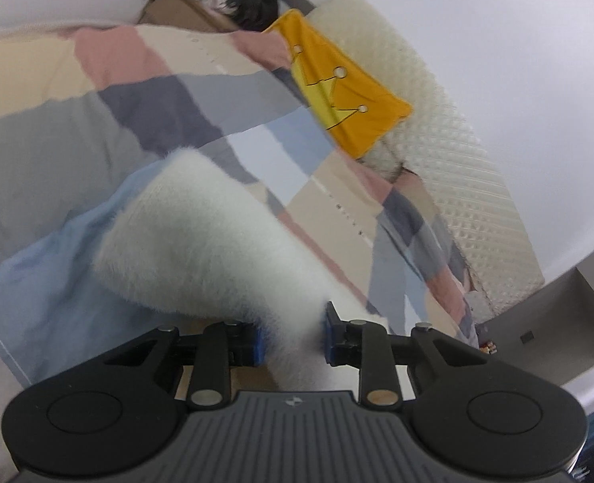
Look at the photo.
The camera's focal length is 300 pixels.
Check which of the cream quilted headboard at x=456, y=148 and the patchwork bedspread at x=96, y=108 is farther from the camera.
the cream quilted headboard

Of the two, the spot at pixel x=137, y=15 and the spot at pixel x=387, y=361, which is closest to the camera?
Going with the spot at pixel x=387, y=361.

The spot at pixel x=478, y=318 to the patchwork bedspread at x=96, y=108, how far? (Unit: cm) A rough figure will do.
~178 cm

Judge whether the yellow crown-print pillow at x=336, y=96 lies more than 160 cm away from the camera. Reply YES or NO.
NO

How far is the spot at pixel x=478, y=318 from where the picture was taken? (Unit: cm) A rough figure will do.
139 cm or so.

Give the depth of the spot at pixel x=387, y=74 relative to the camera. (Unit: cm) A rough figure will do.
Roughly 106 cm from the viewpoint.

